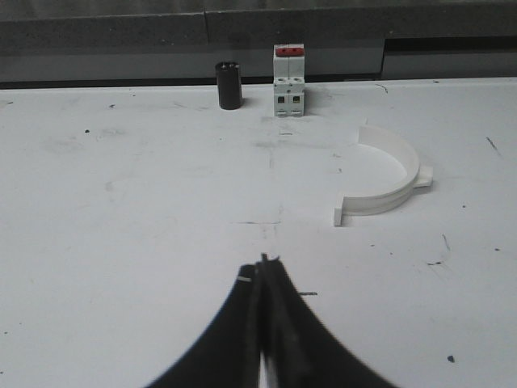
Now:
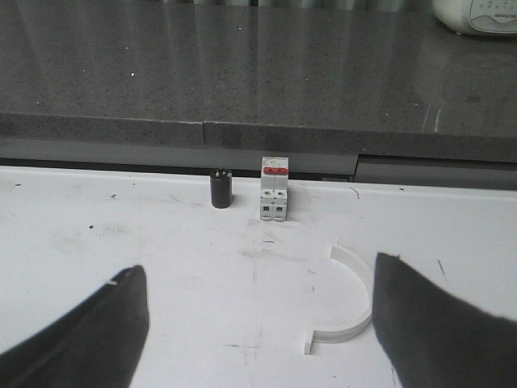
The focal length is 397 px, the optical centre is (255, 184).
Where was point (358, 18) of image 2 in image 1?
out of view
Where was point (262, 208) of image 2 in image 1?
[277, 101]
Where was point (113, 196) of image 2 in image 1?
[111, 105]
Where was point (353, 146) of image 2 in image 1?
[378, 29]
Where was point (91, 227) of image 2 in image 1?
[87, 131]
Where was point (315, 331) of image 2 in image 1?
[346, 199]
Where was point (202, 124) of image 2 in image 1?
[204, 14]
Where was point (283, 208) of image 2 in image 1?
[300, 98]
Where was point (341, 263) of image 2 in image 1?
[371, 146]
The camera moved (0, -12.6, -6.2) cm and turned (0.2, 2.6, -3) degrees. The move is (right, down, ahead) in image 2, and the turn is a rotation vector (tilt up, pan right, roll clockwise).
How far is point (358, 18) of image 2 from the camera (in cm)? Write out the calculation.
In image 1: out of view, so can't triangulate
Depth: about 96.6 cm
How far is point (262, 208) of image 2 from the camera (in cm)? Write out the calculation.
In image 1: (277, 101)
Lens distortion: small
Without the rotation = (277, 101) rotated by (-0.2, -2.6, 3) degrees = (263, 103)
Parallax in y = 103 - 208 = -105 px
Pixels from centre = 103 - 184 = -81 px
Depth = (focal length * move down - pixels from centre * move ahead) / parallax = (397 * (-12.6) - (-81) * (-6.2)) / (-105) = (-5002.2 - 502.2) / (-105) = -5504.4 / (-105) = 52.4 cm
